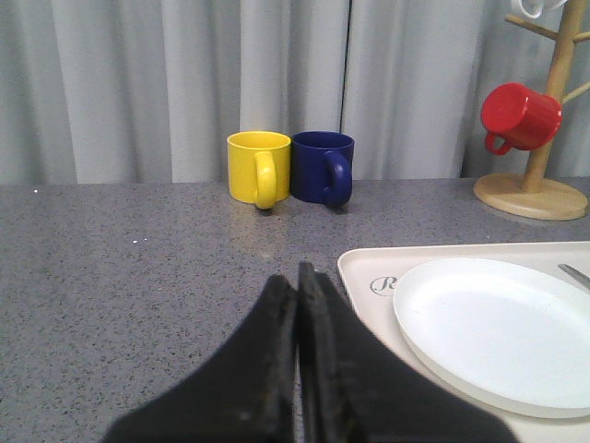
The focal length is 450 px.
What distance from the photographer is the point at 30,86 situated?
64.7cm

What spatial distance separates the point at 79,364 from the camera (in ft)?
1.131

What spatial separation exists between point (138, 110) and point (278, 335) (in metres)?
0.650

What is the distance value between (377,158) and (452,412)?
67.0 centimetres

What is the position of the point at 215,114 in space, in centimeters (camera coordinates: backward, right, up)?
(-66.8, -11.9, 12.7)

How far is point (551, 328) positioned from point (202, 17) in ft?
1.777

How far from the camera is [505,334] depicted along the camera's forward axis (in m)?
0.384

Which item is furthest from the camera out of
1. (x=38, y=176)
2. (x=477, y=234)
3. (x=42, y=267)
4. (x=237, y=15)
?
(x=38, y=176)

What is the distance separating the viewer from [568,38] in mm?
565

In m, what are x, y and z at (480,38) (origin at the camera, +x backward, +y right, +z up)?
(-0.646, 0.262, 0.230)

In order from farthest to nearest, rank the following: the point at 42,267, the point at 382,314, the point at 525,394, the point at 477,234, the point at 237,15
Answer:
the point at 237,15
the point at 477,234
the point at 42,267
the point at 382,314
the point at 525,394

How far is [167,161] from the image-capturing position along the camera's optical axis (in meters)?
0.702

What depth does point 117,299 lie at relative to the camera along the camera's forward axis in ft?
1.374

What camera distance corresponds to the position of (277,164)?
60.2 cm

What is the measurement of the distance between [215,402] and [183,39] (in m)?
0.614

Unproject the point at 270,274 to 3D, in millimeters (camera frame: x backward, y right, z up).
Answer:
(-461, -26, -75)

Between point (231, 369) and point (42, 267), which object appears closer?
point (231, 369)

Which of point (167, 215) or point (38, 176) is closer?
point (167, 215)

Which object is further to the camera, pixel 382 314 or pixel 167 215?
pixel 167 215

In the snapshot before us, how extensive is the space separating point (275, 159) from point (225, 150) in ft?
0.433

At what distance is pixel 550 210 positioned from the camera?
599 mm

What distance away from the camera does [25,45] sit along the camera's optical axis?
624 mm

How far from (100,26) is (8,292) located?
1.188ft
